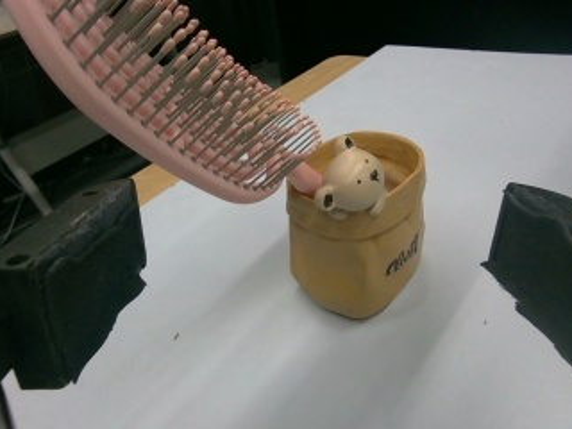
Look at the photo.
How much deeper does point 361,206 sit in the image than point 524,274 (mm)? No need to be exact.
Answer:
85mm
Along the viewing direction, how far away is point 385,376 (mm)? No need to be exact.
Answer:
194mm
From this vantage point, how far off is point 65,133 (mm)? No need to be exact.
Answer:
1495mm
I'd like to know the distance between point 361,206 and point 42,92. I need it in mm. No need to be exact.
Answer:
1650mm
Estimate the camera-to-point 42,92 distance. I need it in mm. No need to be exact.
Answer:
1445mm
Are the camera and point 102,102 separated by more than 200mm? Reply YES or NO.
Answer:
NO
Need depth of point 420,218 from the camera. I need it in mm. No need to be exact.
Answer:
216mm
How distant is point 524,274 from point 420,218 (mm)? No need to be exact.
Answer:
135mm
